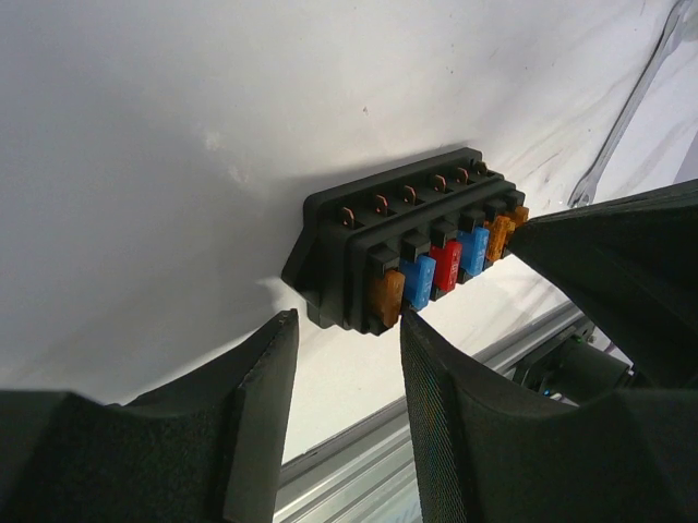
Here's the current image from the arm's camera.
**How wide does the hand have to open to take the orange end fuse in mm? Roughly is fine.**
10

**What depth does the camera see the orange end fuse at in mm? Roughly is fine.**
133

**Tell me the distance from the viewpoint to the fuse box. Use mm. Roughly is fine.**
139

